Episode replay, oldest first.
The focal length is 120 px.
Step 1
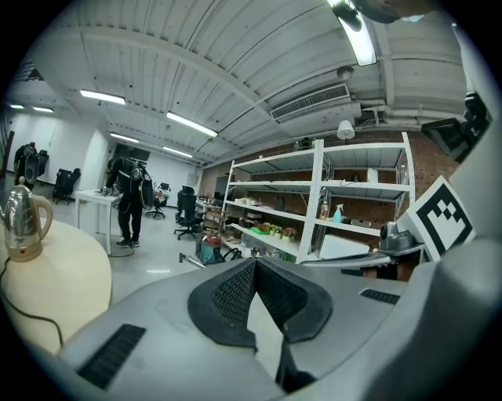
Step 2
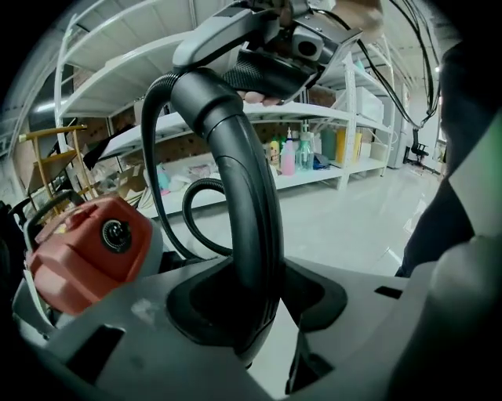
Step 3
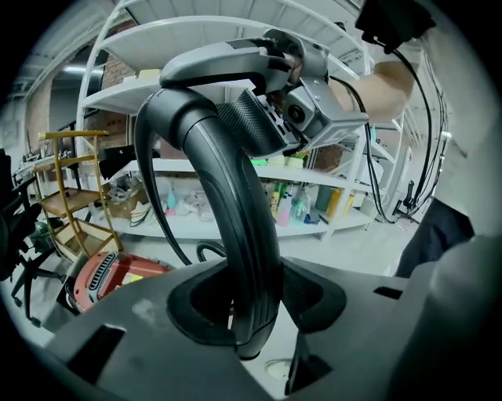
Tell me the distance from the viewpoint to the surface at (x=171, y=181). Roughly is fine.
4 ft

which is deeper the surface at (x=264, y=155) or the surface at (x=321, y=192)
The surface at (x=321, y=192)

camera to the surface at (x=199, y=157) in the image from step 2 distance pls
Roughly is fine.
3 ft

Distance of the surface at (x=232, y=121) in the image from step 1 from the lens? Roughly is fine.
8 ft

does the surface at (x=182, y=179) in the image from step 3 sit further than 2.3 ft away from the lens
Yes

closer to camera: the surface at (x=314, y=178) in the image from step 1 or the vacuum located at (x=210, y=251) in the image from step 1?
The surface at (x=314, y=178) in the image from step 1

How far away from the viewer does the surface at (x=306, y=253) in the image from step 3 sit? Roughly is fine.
3 ft

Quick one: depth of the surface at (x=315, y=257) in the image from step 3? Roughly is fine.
3 ft

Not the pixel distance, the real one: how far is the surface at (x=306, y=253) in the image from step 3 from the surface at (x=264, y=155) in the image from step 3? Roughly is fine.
3 ft

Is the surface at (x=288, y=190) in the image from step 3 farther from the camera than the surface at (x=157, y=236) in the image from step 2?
Yes

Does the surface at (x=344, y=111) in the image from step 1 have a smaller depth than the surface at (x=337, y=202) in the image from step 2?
No

